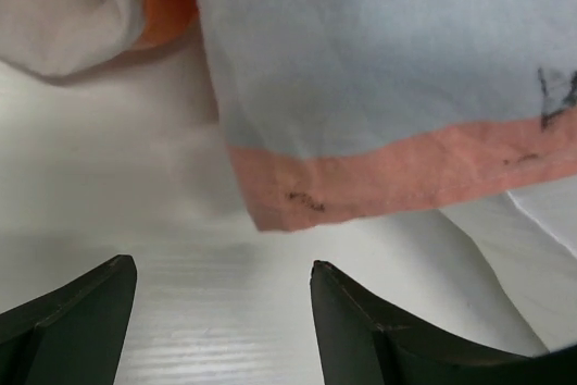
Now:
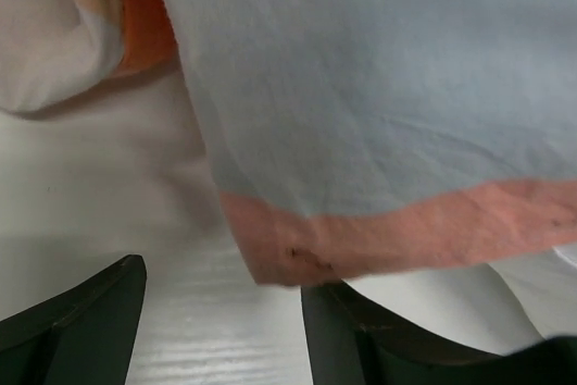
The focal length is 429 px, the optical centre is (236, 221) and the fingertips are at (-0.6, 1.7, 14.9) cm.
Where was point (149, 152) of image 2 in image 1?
[162, 130]
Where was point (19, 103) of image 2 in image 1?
[51, 68]
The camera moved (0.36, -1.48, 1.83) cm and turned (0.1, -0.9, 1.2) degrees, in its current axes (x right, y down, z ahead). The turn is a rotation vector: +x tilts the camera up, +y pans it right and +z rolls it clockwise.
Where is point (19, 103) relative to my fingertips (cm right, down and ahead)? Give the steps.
Match in image 1: (51, 68)
Lens distortion: small
Corrected for the turn = (51, 68) rotated by (-0.1, 0.9, -1.2) degrees = (56, 74)
Parallax in x = 56 - 19 = 37 px
Pixels from centre = 56 - 236 = -180 px
Depth = (focal length * move right - pixels from centre * move ahead) / parallax = (429 * 0.36 - (-180) * 1.83) / 37 = (154.44 - (-329.4)) / 37 = 483.84 / 37 = 13.1 cm
Right of the camera = (x - centre x) * depth / focal length = (19 - 236) * 13.1 / 429 = -6.6 cm
Down from the camera = (y - centre y) * depth / focal length = (103 - 221) * 13.1 / 429 = -3.6 cm
From the fingertips = (right, down, depth) - fingertips = (-6.6, -3.6, 13.1) - (-0.6, 1.7, 14.9) = (-6.0, -5.3, -1.8) cm
Between the fingers? no
